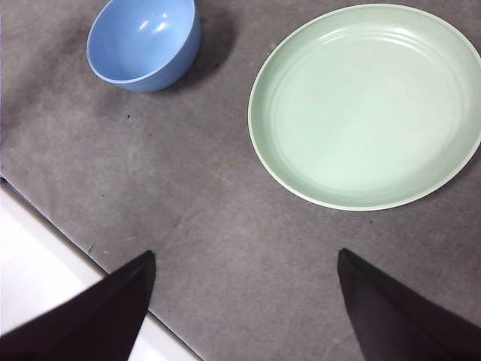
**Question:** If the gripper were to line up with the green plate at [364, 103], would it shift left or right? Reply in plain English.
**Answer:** I'd say right.

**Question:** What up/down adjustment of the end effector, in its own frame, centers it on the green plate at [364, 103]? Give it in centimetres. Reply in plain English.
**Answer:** It's 2.3 centimetres up.

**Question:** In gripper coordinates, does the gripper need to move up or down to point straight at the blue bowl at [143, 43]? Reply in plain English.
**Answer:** Go up.

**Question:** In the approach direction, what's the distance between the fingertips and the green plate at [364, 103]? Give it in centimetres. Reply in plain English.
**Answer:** 22.1 centimetres in the pointing direction.

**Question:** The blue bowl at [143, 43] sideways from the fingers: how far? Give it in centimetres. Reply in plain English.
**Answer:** Around 12.9 centimetres to the left.

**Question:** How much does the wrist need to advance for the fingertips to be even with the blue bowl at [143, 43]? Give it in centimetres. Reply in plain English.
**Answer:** That'd be 35.4 centimetres.

